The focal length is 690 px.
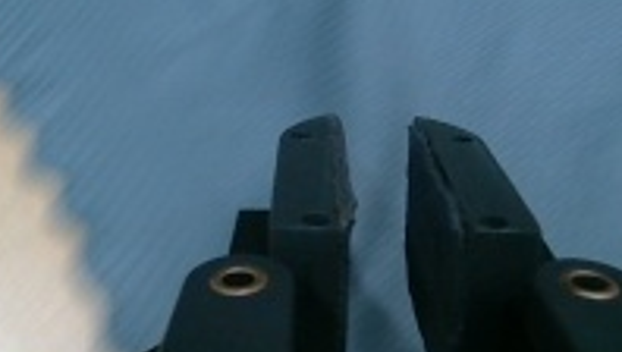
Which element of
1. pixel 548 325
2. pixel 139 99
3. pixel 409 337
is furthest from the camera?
pixel 139 99

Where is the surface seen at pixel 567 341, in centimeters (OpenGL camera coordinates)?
(2.3, -1.5, -6.2)

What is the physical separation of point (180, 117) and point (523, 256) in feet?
0.295

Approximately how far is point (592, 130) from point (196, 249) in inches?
3.31

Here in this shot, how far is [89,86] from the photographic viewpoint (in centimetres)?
15.0

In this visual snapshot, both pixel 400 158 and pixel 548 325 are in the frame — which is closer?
pixel 548 325

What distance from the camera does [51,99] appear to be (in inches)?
5.84

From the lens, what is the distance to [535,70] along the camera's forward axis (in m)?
0.148

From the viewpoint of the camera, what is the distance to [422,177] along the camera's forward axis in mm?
92

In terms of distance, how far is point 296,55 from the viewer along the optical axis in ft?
0.500

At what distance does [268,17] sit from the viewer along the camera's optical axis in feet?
0.518

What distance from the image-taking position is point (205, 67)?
0.496 feet

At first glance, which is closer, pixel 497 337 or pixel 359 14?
pixel 497 337

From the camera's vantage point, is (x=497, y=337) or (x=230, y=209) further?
(x=230, y=209)

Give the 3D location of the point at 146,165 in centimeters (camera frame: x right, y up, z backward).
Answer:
(-3.4, 0.2, -14.0)

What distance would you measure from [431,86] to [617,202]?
4.4 centimetres

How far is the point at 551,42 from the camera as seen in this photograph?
5.99 inches

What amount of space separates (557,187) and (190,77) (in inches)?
3.17

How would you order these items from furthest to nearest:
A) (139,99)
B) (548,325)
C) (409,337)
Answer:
(139,99) > (409,337) > (548,325)

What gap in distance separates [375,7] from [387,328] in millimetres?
75

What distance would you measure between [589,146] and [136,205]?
0.303 feet

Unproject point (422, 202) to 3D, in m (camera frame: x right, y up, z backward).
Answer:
(0.015, -0.004, -0.092)

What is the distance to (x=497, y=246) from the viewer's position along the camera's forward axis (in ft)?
0.242
